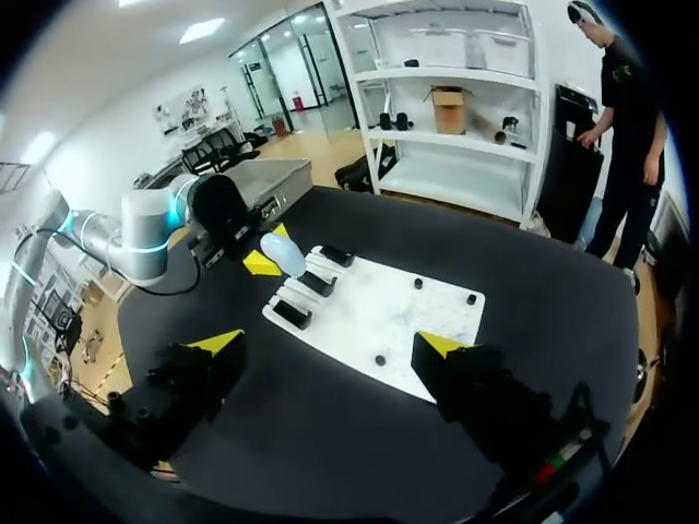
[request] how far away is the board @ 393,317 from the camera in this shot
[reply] ~28.9 cm.
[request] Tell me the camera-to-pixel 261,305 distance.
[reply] ~35.9 cm.
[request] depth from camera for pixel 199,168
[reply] ~257.0 cm.
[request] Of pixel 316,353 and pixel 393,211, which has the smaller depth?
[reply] Pixel 316,353.
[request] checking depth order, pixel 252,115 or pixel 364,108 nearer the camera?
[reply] Pixel 364,108.
